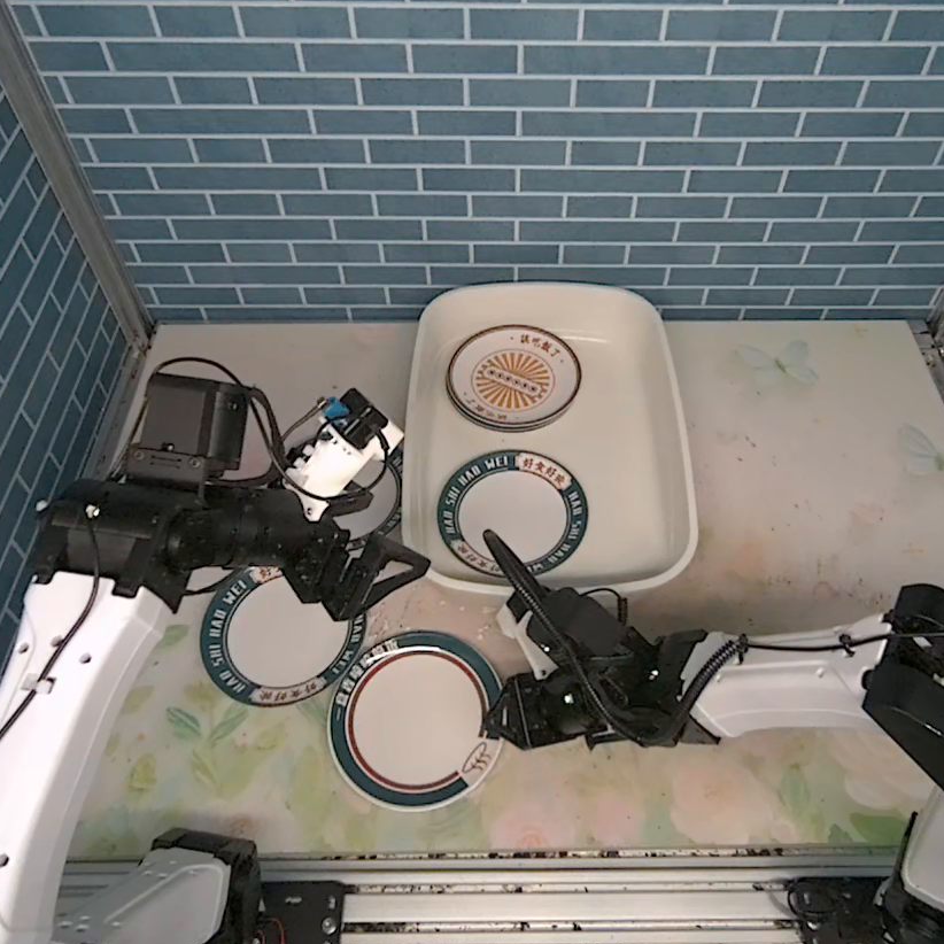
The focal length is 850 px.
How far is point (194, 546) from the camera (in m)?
0.503
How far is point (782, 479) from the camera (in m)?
1.067
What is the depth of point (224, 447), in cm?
56.6
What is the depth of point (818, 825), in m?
0.813
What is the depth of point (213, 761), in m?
0.847
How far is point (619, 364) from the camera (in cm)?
117.9
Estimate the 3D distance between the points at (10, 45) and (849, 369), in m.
1.123
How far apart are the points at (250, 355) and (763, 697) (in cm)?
89.9
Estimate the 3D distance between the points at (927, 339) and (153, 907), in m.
1.193
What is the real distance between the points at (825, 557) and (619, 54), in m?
0.629
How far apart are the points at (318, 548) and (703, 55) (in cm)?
70.8
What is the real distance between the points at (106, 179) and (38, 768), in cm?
87.0
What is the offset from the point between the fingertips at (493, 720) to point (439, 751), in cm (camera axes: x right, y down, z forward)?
-5.4, 2.4, -1.9
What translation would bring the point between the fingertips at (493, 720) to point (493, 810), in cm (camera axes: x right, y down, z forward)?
0.1, 6.9, -4.7
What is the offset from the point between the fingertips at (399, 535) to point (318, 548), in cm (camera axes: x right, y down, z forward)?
-4.4, -0.6, -9.5
